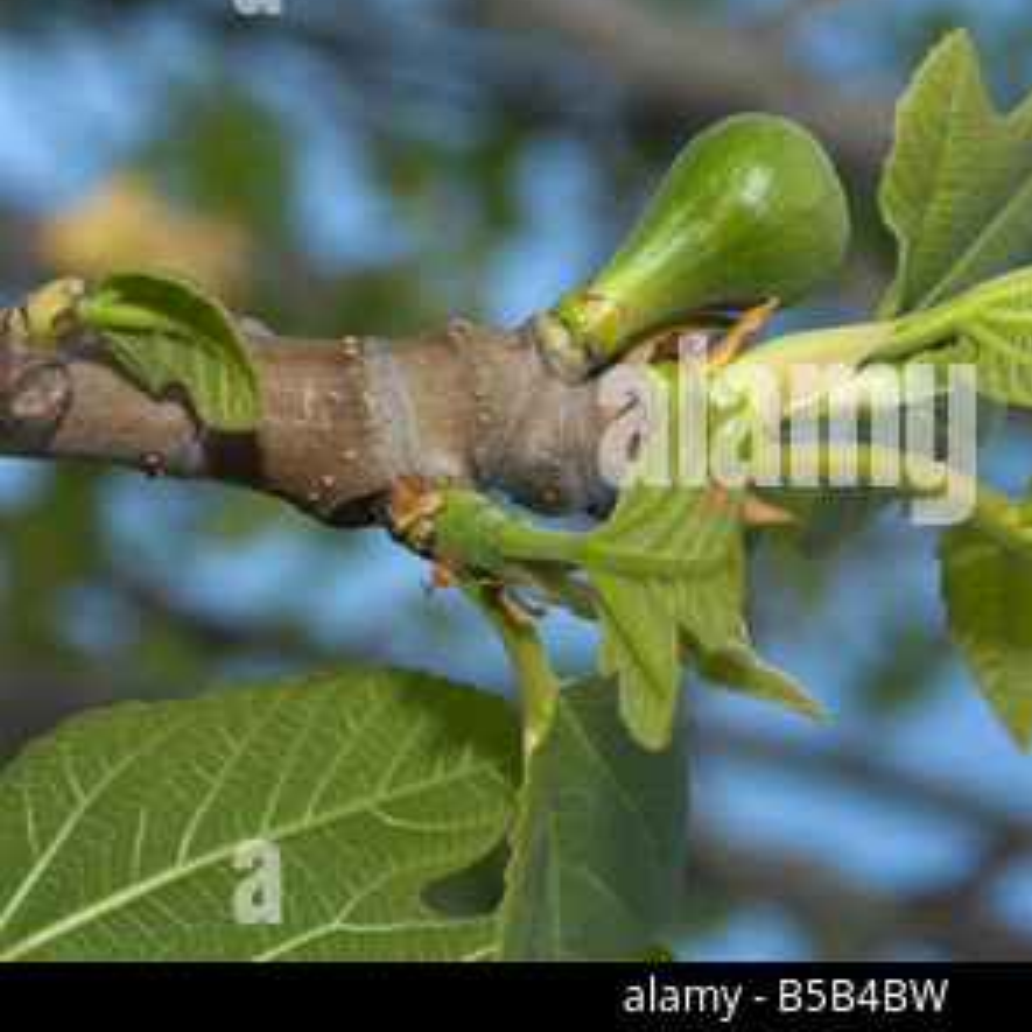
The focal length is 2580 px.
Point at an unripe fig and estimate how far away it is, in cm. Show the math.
Position in the image: (715, 239)
Opposite edges: (554, 344), (830, 162)
Size in the image = sqrt((830 - 554)^2 + (344 - 162)^2) = 331 px
Actual size: about 3.2 cm
Distance = focal length * actual size / size in the image = 2580 * 3.2 / 331 = 24.9 cm
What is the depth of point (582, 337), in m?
0.247
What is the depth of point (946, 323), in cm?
24.4
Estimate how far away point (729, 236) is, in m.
0.248
